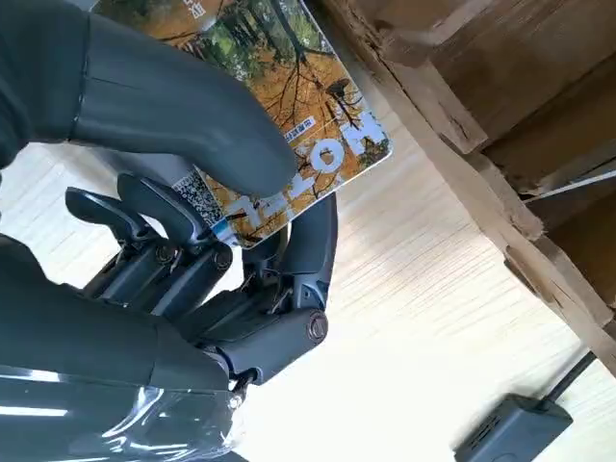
distance camera the point at (x=544, y=365)
Answer in centimeters. -> 28.7 cm.
Give an estimate of the distance between the point at (x=544, y=415) and the point at (x=487, y=116). Answer in centimeters. -> 24.6 cm.
Tell me the distance between the point at (x=481, y=367) and the point at (x=544, y=365). Answer in centimeters. -> 4.8 cm.
Compute the depth of the point at (x=560, y=62) in camera coordinates. Answer in centimeters. -> 13.1 cm.
